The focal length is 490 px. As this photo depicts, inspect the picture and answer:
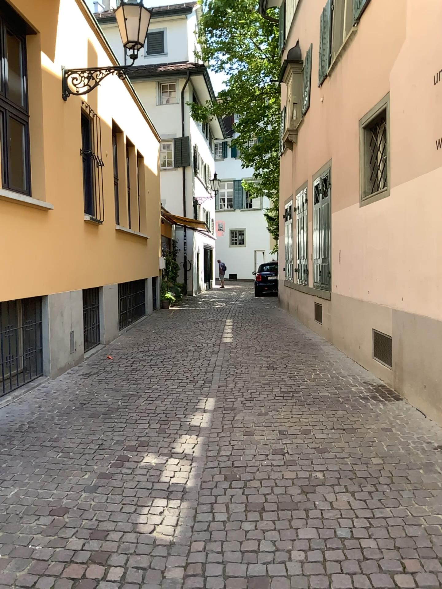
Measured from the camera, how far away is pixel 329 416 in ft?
14.6

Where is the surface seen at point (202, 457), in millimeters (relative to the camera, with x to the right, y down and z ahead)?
(-145, 1240, 3688)

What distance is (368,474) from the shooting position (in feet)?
10.8

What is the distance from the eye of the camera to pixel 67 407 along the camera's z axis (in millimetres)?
4742

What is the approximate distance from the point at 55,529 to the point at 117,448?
3.72 ft

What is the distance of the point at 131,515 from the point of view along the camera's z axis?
2.85 meters

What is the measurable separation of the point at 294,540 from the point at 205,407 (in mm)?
2370

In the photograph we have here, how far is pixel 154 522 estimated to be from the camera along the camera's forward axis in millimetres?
2785

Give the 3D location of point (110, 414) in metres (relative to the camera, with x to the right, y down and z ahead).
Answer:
(-1.05, 1.14, 4.61)

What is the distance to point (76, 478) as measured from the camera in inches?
130

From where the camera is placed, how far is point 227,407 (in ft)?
16.0

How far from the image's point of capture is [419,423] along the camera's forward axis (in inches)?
167

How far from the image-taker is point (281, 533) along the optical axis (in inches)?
104

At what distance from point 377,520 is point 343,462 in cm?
76

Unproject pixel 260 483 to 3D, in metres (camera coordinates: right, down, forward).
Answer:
(0.25, 1.26, 3.25)
